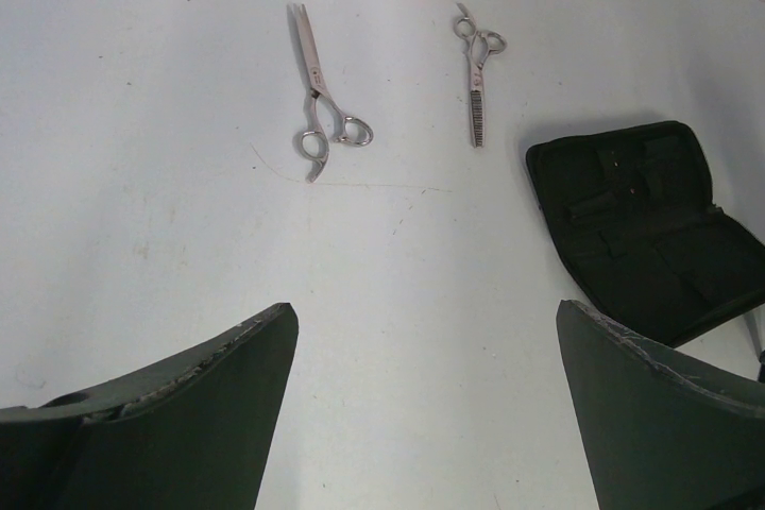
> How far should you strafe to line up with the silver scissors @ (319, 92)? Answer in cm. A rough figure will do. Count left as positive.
+9
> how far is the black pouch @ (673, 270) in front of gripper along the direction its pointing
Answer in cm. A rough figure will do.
18
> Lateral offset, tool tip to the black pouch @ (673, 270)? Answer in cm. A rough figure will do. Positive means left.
-23
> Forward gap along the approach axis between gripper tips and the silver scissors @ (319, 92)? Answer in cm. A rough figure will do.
26
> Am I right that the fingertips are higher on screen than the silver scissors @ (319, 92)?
no
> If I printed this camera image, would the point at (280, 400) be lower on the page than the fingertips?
yes
